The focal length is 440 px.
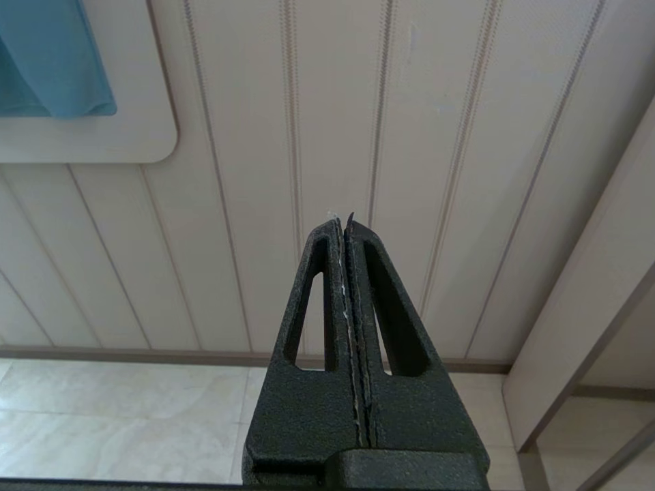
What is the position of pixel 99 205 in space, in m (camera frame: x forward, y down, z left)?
(0.696, -0.066, 0.378)

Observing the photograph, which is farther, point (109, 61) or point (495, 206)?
point (495, 206)

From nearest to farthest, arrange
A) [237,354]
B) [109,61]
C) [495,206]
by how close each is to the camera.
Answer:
[109,61] → [495,206] → [237,354]

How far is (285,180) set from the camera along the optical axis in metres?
0.669

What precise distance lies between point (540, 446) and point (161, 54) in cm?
100.4

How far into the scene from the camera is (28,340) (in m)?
0.961

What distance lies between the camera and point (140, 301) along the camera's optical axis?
2.828 feet

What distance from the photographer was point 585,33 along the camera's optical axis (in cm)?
53.3

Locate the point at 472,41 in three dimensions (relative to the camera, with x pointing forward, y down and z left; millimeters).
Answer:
(538, -247, -173)

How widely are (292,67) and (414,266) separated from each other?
1.347 feet

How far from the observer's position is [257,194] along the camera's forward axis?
2.252 feet

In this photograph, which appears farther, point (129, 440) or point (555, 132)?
point (129, 440)

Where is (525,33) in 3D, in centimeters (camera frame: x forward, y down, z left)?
(53.3, -25.2, -23.4)

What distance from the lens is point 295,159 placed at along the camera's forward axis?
64.6cm

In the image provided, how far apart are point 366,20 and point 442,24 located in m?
0.090

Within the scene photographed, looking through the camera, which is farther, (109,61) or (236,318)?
(236,318)

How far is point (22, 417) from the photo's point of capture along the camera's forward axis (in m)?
0.906

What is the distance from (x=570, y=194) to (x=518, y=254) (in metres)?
0.134

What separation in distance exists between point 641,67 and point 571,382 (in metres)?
0.466

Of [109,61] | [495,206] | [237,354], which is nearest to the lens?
[109,61]

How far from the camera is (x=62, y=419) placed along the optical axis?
898 millimetres

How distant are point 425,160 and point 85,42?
46.7 centimetres

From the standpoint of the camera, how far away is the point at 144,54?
1.711 feet
